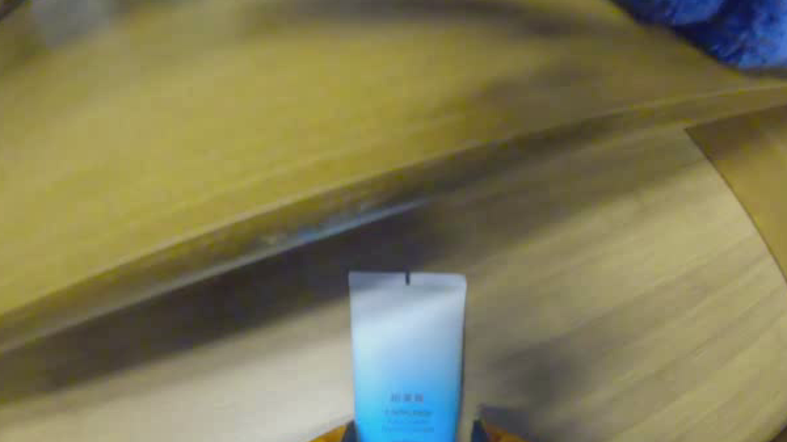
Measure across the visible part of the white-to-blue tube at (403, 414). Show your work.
True size ≈ 3.7 cm
Opposite edges: (354, 414), (461, 414)
Apparent size = 461 - 354 = 107 px
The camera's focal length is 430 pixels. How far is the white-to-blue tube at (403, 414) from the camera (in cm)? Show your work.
Distance = focal length * true size / apparent size = 430 * 3.7 / 107 = 14.9 cm
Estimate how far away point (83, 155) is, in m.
0.07
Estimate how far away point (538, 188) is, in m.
0.20
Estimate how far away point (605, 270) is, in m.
0.19
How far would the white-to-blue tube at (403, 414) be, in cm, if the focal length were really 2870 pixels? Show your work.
Distance = focal length * true size / apparent size = 2870 * 3.7 / 107 = 99.2 cm
